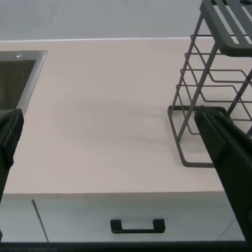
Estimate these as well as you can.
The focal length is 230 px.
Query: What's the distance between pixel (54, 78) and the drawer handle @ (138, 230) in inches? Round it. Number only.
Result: 15
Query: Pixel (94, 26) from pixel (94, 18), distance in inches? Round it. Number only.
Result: 1
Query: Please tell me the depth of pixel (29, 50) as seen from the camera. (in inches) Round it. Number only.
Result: 26
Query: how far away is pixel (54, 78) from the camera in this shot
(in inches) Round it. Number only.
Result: 21
